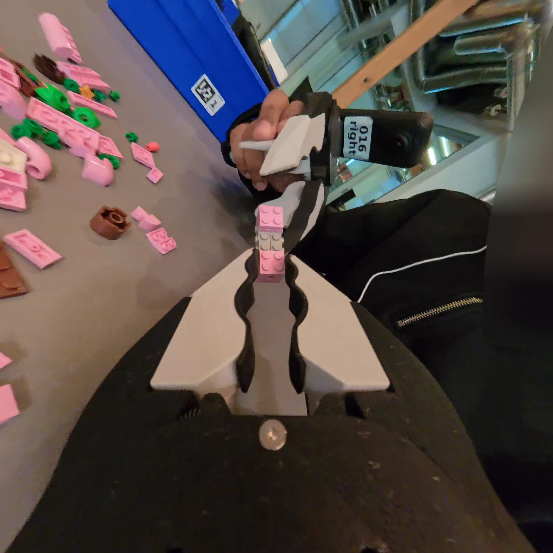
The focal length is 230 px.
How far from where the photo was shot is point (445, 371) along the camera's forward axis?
21.5cm

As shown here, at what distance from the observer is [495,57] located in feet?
7.489

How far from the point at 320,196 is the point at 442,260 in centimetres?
17.7

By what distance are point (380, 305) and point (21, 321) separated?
0.299 meters

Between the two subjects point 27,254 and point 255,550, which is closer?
point 255,550

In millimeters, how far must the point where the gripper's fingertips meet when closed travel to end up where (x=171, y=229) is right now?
91

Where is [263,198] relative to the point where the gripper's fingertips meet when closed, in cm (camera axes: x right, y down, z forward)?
(-1.7, -9.4, 16.9)

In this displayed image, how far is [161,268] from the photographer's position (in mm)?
155

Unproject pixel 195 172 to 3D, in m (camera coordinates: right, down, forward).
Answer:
(-0.092, -0.118, 0.264)

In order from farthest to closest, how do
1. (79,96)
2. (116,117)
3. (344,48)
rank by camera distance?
(344,48) → (116,117) → (79,96)

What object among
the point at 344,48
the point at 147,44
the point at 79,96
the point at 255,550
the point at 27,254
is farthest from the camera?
the point at 344,48

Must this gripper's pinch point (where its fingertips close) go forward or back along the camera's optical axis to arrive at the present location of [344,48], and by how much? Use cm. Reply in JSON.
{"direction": "forward", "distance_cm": 476.1}

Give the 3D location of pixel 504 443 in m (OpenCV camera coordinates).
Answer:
(0.172, 0.126, 0.175)

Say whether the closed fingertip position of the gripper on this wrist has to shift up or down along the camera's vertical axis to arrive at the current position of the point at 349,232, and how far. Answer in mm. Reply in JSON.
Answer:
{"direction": "up", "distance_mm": 61}

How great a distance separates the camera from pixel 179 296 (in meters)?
0.157

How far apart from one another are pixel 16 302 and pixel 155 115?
24.8 cm

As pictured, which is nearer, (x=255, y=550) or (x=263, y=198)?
(x=255, y=550)

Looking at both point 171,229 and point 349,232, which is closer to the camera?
point 171,229

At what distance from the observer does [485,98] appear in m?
2.778

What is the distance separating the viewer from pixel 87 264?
0.116 meters

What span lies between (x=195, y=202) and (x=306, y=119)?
0.130 m

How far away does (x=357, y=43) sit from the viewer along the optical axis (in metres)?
4.332

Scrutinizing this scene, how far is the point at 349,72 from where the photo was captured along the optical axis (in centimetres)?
491.5

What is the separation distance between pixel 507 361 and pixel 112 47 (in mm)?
490

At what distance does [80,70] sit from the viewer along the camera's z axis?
0.169 metres

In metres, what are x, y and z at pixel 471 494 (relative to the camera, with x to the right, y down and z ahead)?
(0.038, 0.042, 0.045)

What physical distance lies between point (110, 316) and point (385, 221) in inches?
14.74
